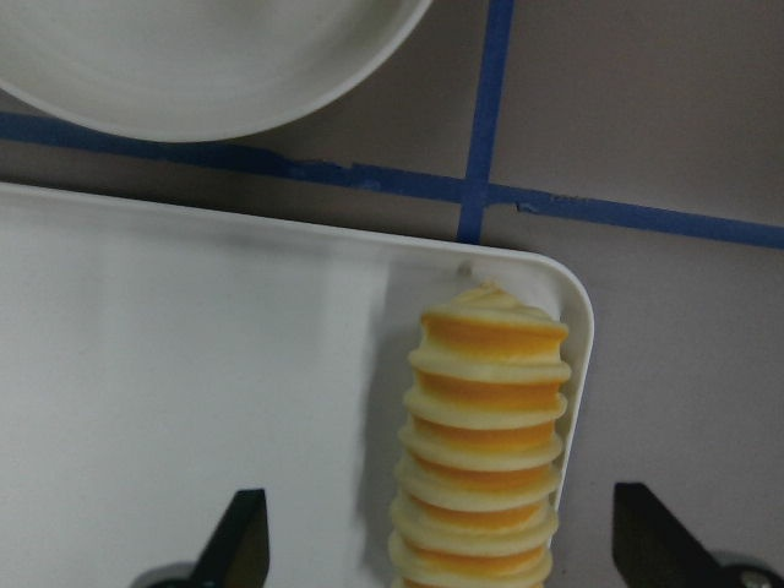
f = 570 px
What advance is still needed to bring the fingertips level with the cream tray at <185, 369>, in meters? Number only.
0.070
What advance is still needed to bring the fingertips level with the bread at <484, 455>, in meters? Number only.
0.044
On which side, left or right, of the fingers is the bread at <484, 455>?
right
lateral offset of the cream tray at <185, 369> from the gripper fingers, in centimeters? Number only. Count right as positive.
-9.6
